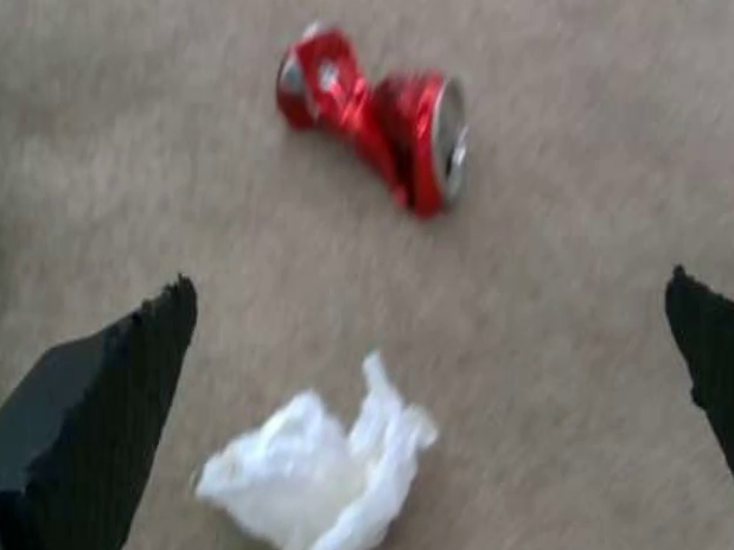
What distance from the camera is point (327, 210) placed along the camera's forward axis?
0.356 metres

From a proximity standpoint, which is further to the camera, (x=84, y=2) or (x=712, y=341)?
(x=84, y=2)

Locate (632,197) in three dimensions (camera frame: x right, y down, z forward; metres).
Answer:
(0.160, -0.035, 0.343)

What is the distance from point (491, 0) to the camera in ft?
1.510

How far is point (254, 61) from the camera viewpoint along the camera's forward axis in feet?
1.441

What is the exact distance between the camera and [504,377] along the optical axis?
0.286 meters

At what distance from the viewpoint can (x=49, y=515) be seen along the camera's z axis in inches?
2.94

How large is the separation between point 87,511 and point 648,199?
0.337 meters

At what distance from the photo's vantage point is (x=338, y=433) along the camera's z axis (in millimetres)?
249

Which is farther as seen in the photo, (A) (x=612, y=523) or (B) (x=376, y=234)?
(B) (x=376, y=234)

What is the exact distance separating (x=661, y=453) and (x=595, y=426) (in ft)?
0.094

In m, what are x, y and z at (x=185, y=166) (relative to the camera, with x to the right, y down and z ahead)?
(-0.119, -0.053, 0.387)

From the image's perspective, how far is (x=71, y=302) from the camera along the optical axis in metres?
0.330

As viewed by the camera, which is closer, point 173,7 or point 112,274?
point 112,274

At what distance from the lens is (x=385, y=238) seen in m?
0.341

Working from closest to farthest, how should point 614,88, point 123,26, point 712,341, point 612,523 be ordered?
point 712,341, point 612,523, point 614,88, point 123,26

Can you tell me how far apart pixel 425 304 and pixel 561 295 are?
0.074 metres

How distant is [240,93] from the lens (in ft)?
1.387

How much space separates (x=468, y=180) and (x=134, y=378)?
28.6cm

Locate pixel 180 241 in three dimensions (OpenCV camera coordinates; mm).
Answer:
(-111, -15, 351)

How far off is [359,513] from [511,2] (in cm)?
34.8

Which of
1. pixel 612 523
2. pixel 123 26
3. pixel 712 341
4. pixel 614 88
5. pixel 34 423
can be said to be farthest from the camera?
pixel 123 26

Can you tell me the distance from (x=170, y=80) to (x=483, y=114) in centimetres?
23.1
